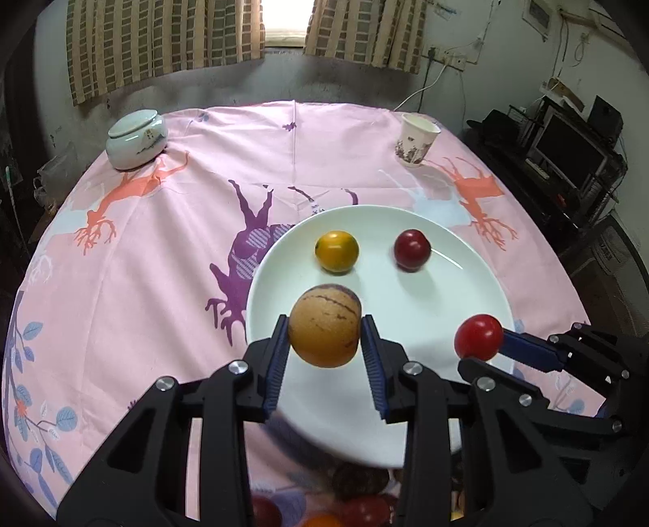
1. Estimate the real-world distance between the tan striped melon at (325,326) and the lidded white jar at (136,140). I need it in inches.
17.9 in
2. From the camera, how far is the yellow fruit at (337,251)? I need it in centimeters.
22.2 cm
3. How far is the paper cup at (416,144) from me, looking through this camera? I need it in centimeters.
36.9 cm
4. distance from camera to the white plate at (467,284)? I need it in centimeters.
24.8 cm
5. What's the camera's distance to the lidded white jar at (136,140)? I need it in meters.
0.308 m
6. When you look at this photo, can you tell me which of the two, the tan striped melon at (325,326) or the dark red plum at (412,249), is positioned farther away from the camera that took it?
The dark red plum
